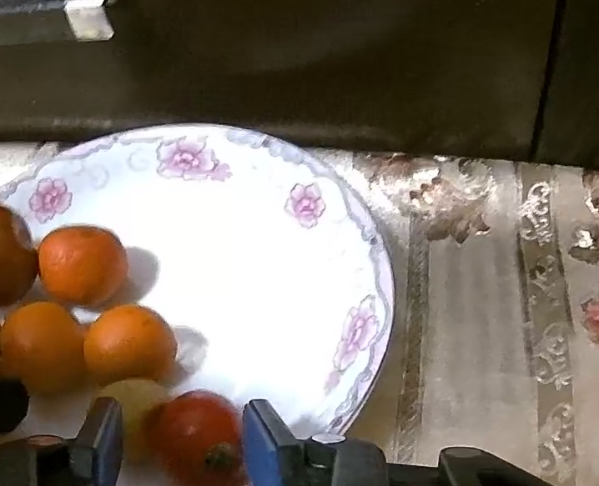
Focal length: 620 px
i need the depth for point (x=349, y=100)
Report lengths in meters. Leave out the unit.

0.263

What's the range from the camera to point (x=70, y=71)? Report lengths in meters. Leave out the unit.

0.272

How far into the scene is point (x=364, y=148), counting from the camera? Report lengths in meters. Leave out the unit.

0.279

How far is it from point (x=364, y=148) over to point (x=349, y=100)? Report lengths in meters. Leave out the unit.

0.025

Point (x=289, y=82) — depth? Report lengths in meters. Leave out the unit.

0.262

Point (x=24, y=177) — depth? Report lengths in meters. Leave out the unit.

0.249

